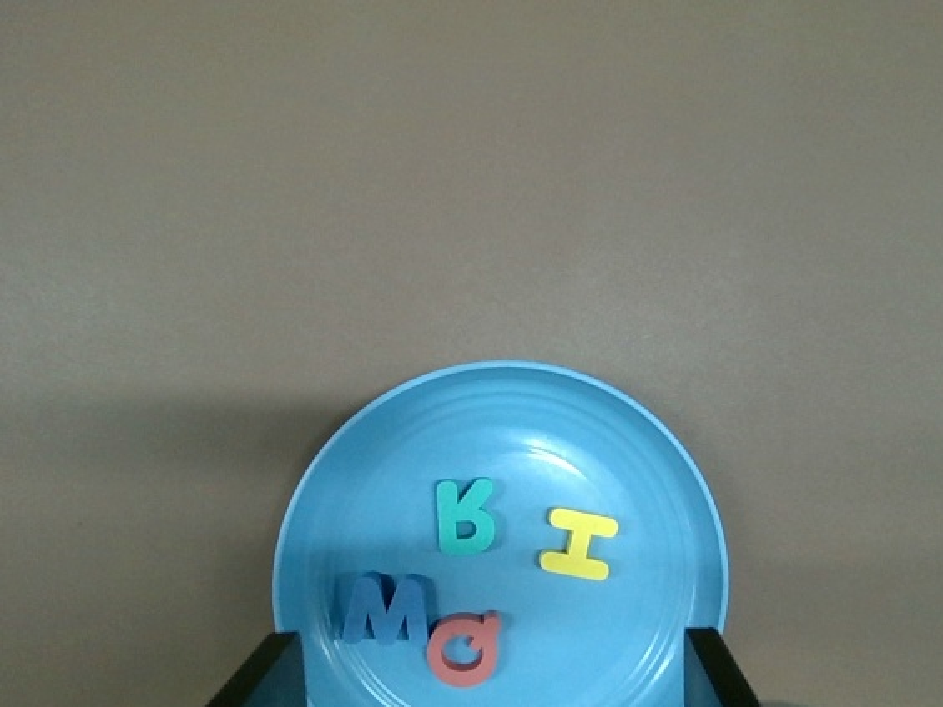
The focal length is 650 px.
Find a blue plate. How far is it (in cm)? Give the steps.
Pixel: (579, 696)
Opposite edges: (274, 581), (726, 581)
Size in pixels = 726 - 274 = 452 px
Real size ≈ 19.5 cm
Depth = focal length × real size / size in pixels = 650 × 19.5 / 452 = 28.0 cm
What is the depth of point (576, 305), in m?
0.30
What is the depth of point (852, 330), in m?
0.31
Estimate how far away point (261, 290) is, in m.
0.29
